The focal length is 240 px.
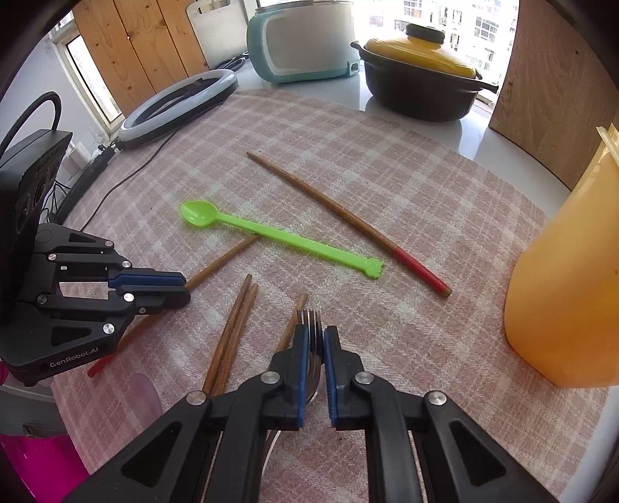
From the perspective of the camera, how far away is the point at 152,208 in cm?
21.0

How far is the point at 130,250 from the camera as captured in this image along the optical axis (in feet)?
0.625

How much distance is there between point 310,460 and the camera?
10.8cm

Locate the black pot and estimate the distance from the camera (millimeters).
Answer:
(421, 90), 185 millimeters

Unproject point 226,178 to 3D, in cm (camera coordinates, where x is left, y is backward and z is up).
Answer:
(8.2, -21.0, 8.8)

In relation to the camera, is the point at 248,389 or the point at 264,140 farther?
the point at 264,140

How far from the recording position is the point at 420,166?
0.191 m

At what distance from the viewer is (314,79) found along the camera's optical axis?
29.6 cm

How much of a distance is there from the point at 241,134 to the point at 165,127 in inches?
5.99

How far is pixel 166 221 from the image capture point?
19.8cm

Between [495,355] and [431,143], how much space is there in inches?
8.36

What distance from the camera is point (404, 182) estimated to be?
0.184 metres

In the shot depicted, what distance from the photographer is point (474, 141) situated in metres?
0.210

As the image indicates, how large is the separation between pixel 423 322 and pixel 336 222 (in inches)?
3.68

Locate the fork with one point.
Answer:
(312, 323)

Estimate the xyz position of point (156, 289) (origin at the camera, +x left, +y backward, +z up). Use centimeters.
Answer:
(10.2, -13.4, -1.3)

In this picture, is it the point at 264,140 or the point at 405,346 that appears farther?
the point at 264,140

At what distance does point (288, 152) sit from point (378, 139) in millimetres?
94

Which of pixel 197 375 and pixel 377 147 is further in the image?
pixel 377 147
